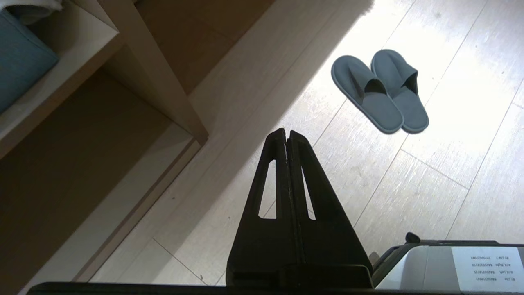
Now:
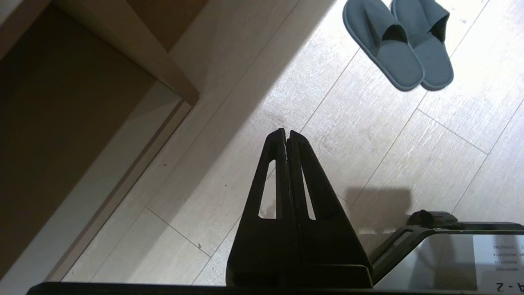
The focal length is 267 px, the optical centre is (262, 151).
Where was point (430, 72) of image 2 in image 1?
[408, 118]
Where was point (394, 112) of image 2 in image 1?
[381, 152]
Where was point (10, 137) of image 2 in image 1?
[39, 169]
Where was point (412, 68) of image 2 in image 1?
[392, 115]
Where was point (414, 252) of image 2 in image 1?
[401, 262]
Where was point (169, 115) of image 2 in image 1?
[182, 151]
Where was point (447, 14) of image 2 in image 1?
[416, 71]
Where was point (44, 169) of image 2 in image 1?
[64, 198]
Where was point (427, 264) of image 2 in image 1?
[414, 273]
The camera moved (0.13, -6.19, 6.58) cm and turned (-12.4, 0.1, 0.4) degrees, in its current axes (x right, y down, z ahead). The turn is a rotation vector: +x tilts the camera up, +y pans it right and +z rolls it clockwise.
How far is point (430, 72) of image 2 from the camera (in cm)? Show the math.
Match in image 1: (408, 118)
Lens distortion: small
With the camera's turn undone = (408, 118) rotated by (12.4, -0.1, -0.4) degrees = (415, 56)
Parallax in y = 56 - 72 = -16 px
Pixels from centre = 56 - 151 = -95 px
Depth = (focal length * move down - pixels from centre * move ahead) / parallax = (267 * (-6.19) - (-95) * 6.58) / (-16) = (-1652.73 - (-625.1)) / (-16) = -1027.63 / (-16) = 64.2 cm
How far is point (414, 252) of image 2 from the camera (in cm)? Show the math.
Match in image 1: (401, 262)
Lens distortion: small
With the camera's turn undone = (401, 262) rotated by (12.4, -0.1, -0.4) degrees = (392, 198)
Parallax in y = 198 - 252 = -54 px
Pixels from centre = 198 - 151 = 47 px
Depth = (focal length * move down - pixels from centre * move ahead) / parallax = (267 * (-6.19) - 47 * 6.58) / (-54) = (-1652.73 - 309.26) / (-54) = -1961.99 / (-54) = 36.3 cm
